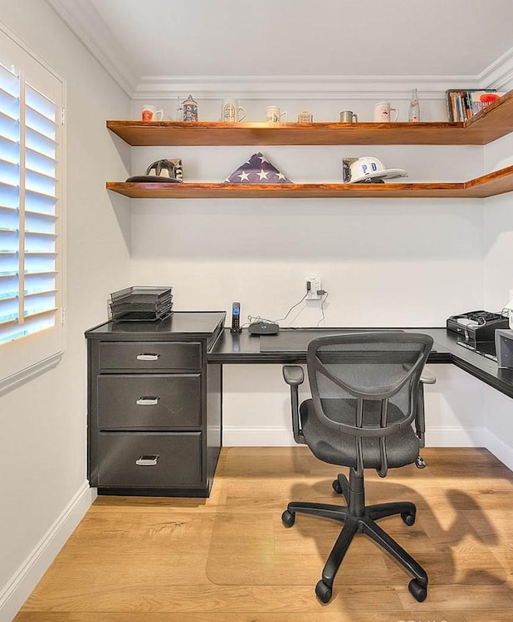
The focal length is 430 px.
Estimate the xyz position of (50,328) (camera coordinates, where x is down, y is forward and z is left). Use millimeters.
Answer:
(74, 1778, 858)

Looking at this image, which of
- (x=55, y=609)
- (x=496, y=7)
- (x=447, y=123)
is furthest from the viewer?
(x=447, y=123)

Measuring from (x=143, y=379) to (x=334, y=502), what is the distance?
1189 millimetres

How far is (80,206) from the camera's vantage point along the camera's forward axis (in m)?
2.10

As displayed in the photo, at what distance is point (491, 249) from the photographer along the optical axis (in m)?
2.72

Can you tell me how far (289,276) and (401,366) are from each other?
51.7 inches

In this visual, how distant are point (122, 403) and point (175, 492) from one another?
0.57 meters

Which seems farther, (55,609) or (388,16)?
(388,16)

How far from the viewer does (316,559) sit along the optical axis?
181 cm

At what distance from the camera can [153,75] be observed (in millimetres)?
2691

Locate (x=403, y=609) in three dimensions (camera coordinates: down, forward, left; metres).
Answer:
(1.10, 1.56, -0.54)

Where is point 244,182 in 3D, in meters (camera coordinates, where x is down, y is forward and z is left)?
(-0.80, 2.65, 0.07)

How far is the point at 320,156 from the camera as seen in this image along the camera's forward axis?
110 inches

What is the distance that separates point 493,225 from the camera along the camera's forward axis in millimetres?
2682

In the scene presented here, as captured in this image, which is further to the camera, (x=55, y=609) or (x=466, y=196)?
(x=466, y=196)

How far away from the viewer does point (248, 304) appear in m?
2.87

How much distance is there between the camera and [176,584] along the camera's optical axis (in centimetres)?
169

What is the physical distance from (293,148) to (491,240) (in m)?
1.40

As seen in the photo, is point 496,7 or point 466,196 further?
point 466,196

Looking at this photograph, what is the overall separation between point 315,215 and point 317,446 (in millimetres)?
1607

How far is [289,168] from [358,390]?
170 cm

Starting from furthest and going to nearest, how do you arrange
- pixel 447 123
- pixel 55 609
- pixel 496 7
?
1. pixel 447 123
2. pixel 496 7
3. pixel 55 609

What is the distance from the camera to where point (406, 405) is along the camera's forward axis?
1.74 meters
